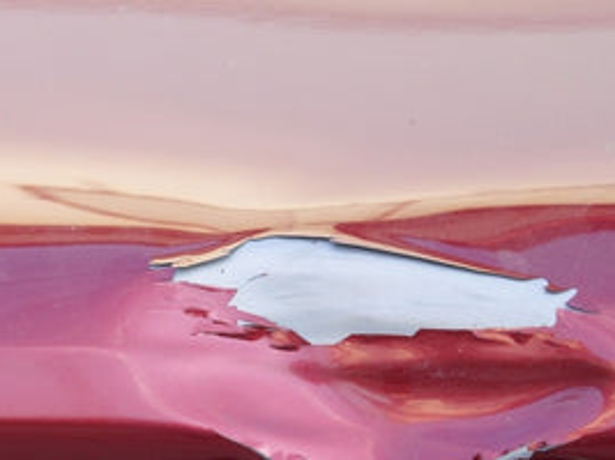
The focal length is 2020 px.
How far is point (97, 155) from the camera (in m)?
0.530
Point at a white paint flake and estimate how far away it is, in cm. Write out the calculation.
Pixel: (367, 293)
Opposite edges: (173, 274), (560, 307)
Apparent size = sqrt((560 - 173)**2 + (307 - 274)**2) = 388 px
Physical size ~ 10.0 cm
Distance from the camera = focal length * physical size / apparent size = 2020 * 10.0 / 388 = 52.1 cm
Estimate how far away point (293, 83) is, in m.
0.537
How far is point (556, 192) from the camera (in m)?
0.526
